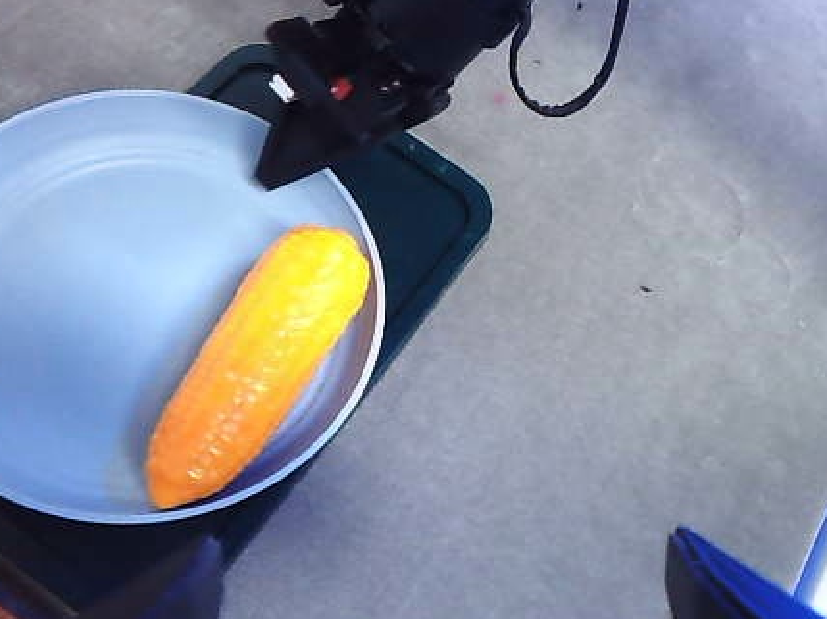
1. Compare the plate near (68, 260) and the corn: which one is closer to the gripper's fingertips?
corn
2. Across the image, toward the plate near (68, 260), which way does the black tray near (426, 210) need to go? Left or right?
left
